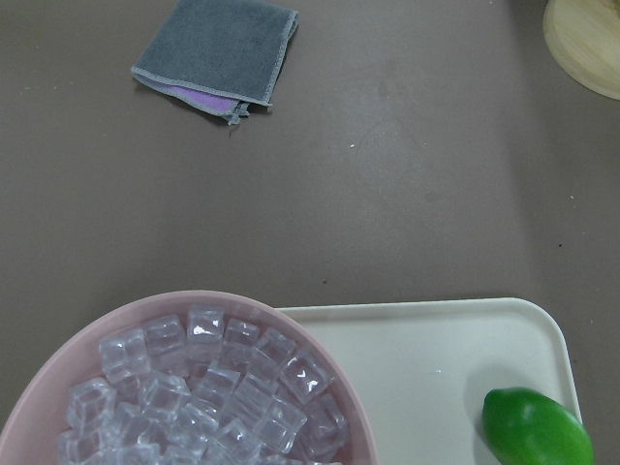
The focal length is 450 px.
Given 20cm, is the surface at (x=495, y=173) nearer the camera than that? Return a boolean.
False
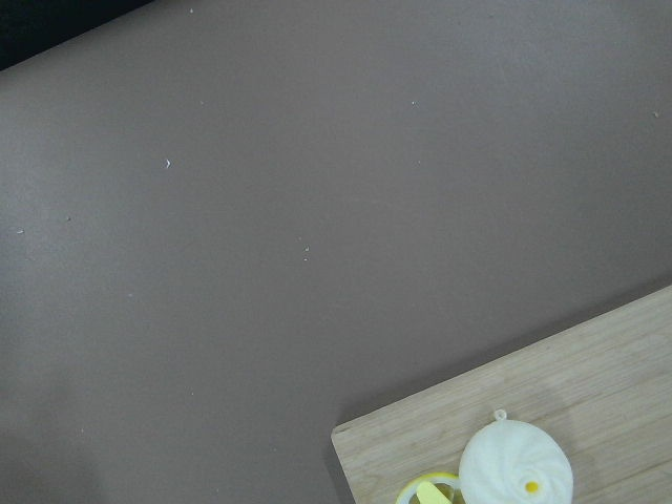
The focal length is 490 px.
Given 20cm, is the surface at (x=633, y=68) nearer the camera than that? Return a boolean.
False
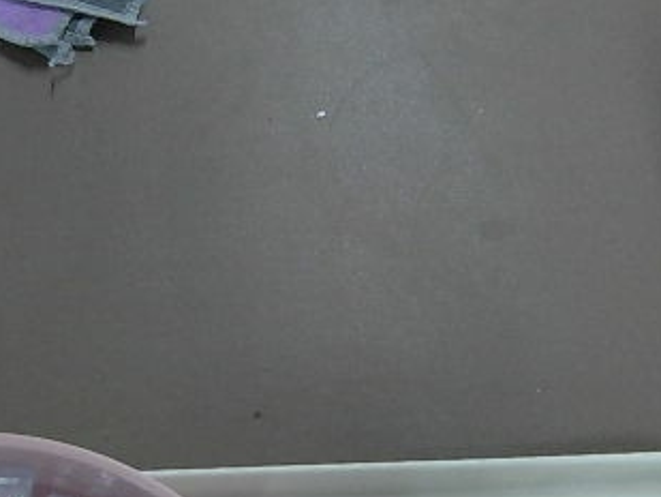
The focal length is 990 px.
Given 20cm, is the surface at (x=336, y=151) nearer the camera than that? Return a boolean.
False
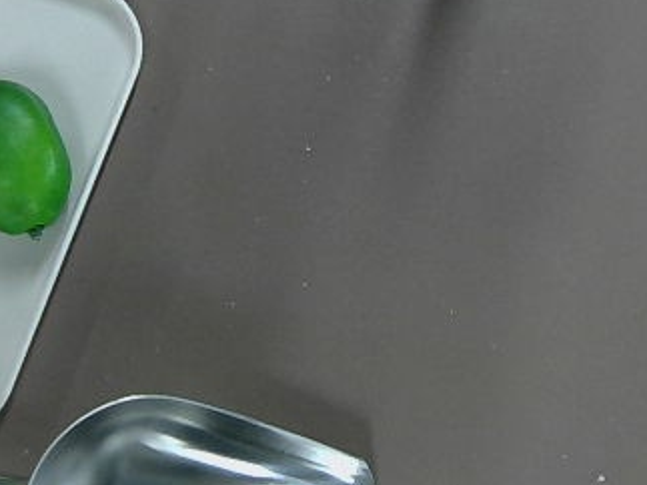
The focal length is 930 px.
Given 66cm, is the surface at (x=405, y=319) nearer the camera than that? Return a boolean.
True
